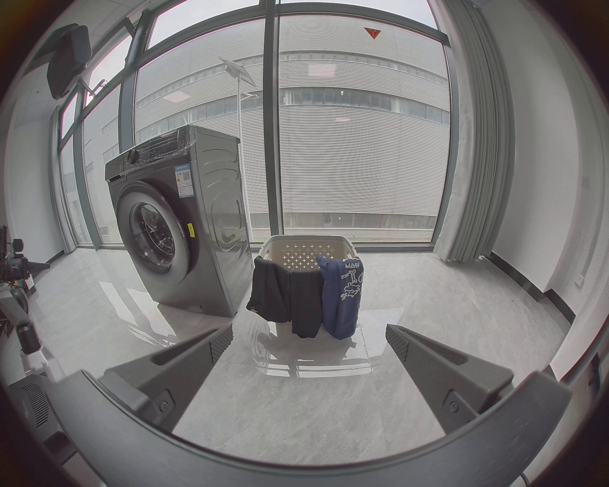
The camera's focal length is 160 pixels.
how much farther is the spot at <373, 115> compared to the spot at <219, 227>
336 millimeters
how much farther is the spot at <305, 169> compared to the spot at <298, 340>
516 millimeters
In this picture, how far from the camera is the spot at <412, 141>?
1026 millimeters
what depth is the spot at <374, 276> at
1045 millimeters
